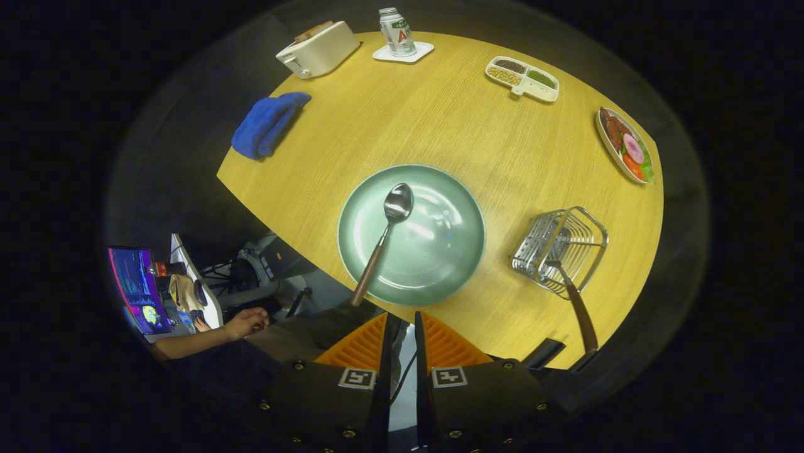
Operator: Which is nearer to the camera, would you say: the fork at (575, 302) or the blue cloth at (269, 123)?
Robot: the fork
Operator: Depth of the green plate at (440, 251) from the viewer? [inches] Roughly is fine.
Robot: 11 in
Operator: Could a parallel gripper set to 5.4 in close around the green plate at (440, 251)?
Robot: no
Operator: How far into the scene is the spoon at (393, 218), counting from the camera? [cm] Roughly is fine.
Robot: 29 cm
